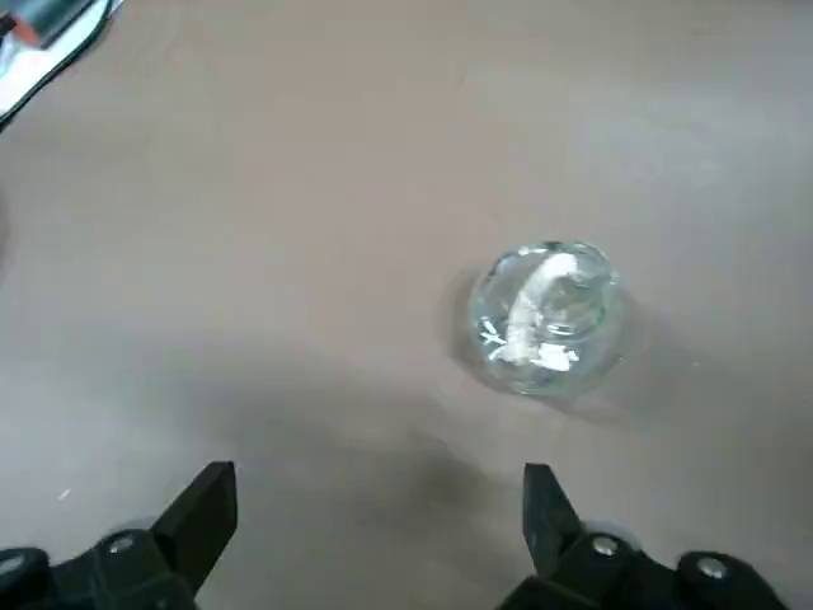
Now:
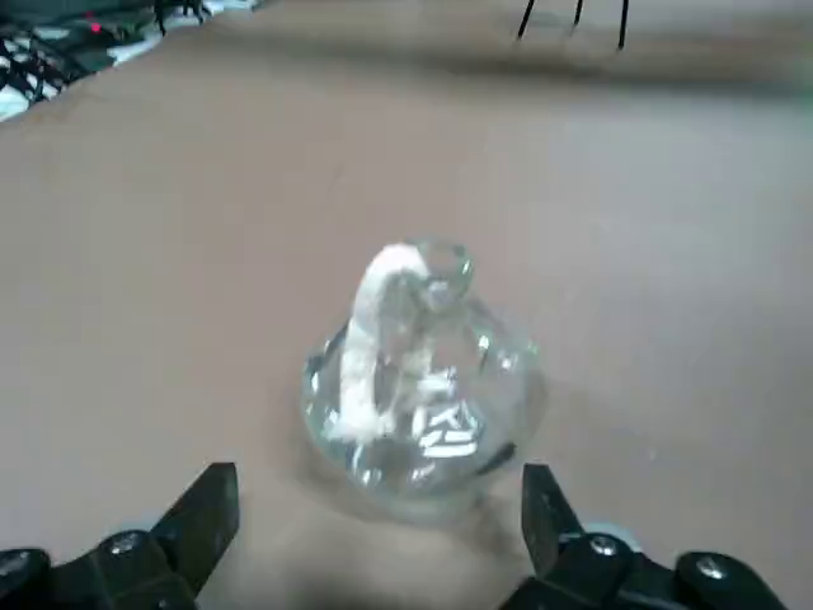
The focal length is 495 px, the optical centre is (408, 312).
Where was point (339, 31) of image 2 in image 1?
out of view
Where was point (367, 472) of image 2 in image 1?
[513, 375]
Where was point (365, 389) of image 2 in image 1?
[523, 334]
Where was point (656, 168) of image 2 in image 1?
[785, 82]
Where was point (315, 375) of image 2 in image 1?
[476, 301]
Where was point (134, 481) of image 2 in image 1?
[346, 347]
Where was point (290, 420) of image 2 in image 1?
[444, 315]
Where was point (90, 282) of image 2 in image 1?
[278, 180]
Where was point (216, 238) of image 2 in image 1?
[370, 141]
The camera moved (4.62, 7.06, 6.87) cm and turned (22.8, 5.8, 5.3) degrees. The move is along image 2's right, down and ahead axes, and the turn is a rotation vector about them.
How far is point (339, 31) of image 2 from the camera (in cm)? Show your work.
In image 1: out of view, so can't triangulate
Depth ≈ 60.2 cm
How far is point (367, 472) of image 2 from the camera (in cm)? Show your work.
In image 1: (513, 375)
Lens distortion: small
Without the rotation = (513, 375) rotated by (-22.8, -5.8, -5.3) degrees = (488, 585)
Shift in x = 488 - 367 = 121 px
Pixels from centre = 488 - 408 = 80 px
Depth = (focal length × move right - pixels from centre × move ahead) / shift = (495 × 4.62 - 80 × 6.87) / 121 = (2286.9 - 549.6) / 121 = 1737.3 / 121 = 14.4 cm
